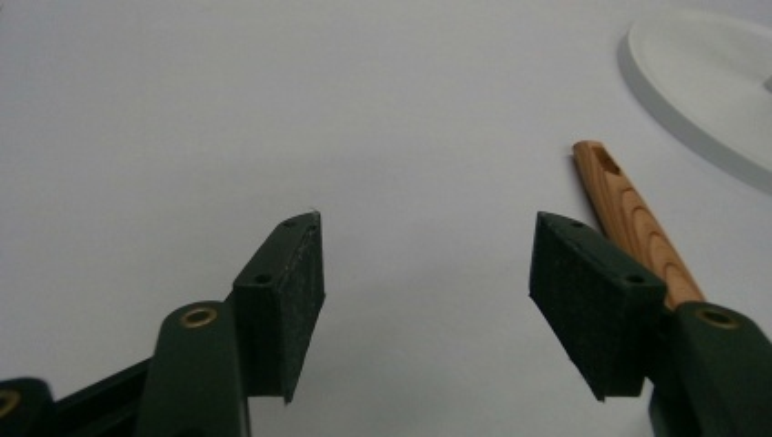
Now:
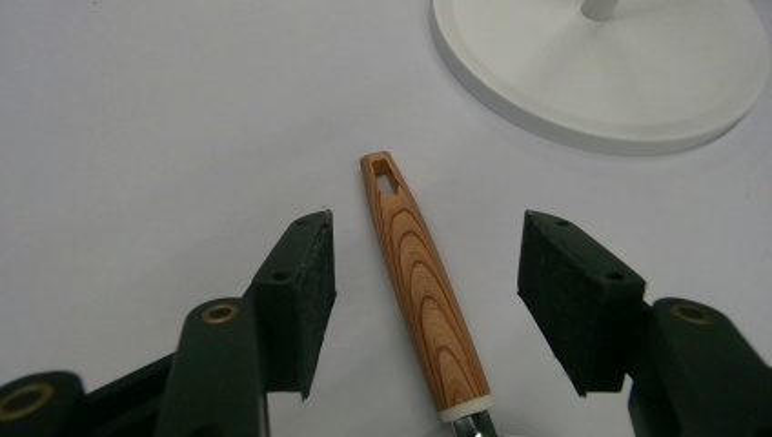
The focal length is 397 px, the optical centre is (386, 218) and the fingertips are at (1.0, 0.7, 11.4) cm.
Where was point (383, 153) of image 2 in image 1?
[598, 143]
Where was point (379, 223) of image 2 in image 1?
[604, 195]
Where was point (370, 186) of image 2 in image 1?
[590, 166]
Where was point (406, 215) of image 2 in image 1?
[633, 194]
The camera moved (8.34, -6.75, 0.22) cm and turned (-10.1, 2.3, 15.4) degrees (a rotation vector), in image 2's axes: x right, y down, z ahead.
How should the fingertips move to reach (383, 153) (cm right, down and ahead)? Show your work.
Match in image 1: (598, 143)
Lens distortion: small
Without the rotation = (598, 143) rotated by (10.1, -2.3, -15.4) degrees = (553, 15)
Parallax in x = 553 - 383 = 170 px
Pixels from centre = 553 - 386 = 167 px
Depth = (focal length · move right - pixels from centre · move ahead) / parallax = (397 · 8.34 - 167 · 0.22) / 170 = (3310.98 - 36.74) / 170 = 3274.24 / 170 = 19.3 cm
Right of the camera = (x - centre x) · depth / focal length = (383 - 386) · 19.3 / 397 = -0.1 cm
Down from the camera = (y - centre y) · depth / focal length = (153 - 218) · 19.3 / 397 = -3.2 cm
From the fingertips = (right, down, depth) - fingertips = (-0.1, -3.2, 19.3) - (1.0, 0.7, 11.4) = (-1.1, -3.9, 7.9) cm
Would closing now pinch that exact spot? no
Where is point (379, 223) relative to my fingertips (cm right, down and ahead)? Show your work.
Match in image 1: (604, 195)
Lens distortion: small
Without the rotation = (604, 195) rotated by (10.1, -2.3, -15.4) degrees = (568, 69)
Parallax in x = 568 - 379 = 189 px
Pixels from centre = 568 - 386 = 182 px
Depth = (focal length · move right - pixels from centre · move ahead) / parallax = (397 · 8.34 - 182 · 0.22) / 189 = (3310.98 - 40.04) / 189 = 3270.94 / 189 = 17.3 cm
Right of the camera = (x - centre x) · depth / focal length = (379 - 386) · 17.3 / 397 = -0.3 cm
Down from the camera = (y - centre y) · depth / focal length = (223 - 218) · 17.3 / 397 = 0.2 cm
From the fingertips = (right, down, depth) - fingertips = (-0.3, 0.2, 17.3) - (1.0, 0.7, 11.4) = (-1.3, -0.5, 5.9) cm
Would closing now pinch that exact spot? no
